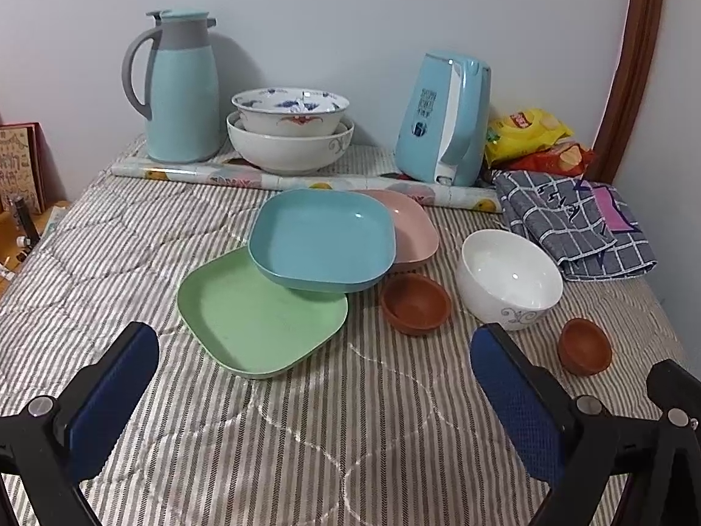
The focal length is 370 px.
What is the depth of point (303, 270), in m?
0.369
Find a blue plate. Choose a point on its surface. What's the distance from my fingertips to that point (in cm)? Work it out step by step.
Where the fingertips would meet: at (315, 316), depth ≈ 13.1 cm
Blue plate: at (313, 239), depth ≈ 40.3 cm
Ahead = object depth − fingertip depth = 40.3 − 13.1 = 27.2 cm
Right of the fingertips ≈ -0.3 cm
Down from the fingertips ≈ -1.3 cm
Distance = √(ahead² + right² + down²) = √(27.2² + (-0.3)² + (-1.3)²) = 27.2 cm
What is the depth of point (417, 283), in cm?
37.1
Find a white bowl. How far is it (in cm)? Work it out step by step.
Location: (276, 154)
Edge pixels: (231, 141), (347, 148)
Size in pixels = √((347 − 231)² + (148 − 141)²) = 116 px
Physical size ≈ 16.6 cm
Distance from the camera = focal length × physical size ÷ size in pixels = 370 × 16.6 ÷ 116 = 52.9 cm
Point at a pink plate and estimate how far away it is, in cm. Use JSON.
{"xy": [417, 239], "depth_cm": 45.9}
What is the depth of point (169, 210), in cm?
47.6
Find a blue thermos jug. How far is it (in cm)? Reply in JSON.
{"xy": [181, 107], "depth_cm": 52.5}
